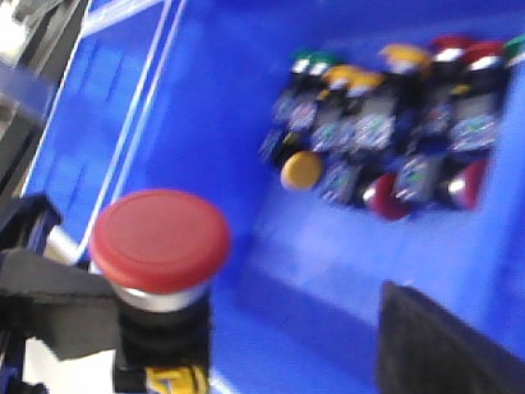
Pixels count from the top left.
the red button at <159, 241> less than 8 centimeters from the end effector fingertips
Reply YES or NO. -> YES.
